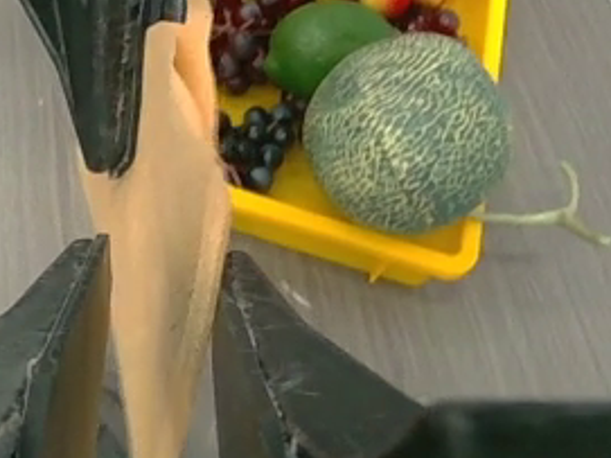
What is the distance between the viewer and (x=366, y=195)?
503 mm

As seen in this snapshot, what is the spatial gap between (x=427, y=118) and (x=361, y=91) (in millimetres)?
39

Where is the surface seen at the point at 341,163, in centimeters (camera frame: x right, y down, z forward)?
(1.9, -3.7, 50.4)

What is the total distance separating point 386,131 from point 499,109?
0.225ft

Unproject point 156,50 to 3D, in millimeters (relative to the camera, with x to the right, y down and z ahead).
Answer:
(-31, -37, 180)

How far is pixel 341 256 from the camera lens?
0.581 m

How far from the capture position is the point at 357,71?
506 millimetres

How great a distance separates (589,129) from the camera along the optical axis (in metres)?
0.711

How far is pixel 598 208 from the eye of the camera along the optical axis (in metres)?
0.677

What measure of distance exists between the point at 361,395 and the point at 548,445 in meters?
0.051

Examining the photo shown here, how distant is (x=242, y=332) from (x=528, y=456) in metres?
0.071

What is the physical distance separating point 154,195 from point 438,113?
0.333 metres

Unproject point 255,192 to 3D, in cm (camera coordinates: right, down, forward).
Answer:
(-3.3, -2.4, 57.3)

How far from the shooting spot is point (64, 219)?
0.563 metres

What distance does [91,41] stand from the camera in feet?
0.634

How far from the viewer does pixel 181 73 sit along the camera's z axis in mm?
168

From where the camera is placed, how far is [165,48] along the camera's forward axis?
17.4 centimetres
